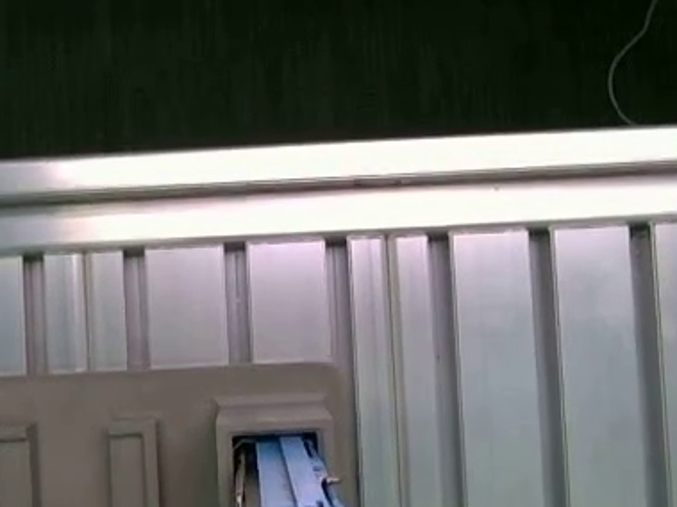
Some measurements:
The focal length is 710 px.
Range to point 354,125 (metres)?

1.115 m

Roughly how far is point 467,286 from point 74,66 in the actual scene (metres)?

0.955 m

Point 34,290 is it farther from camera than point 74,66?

no

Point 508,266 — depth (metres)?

0.286 m

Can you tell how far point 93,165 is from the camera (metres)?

0.265 m

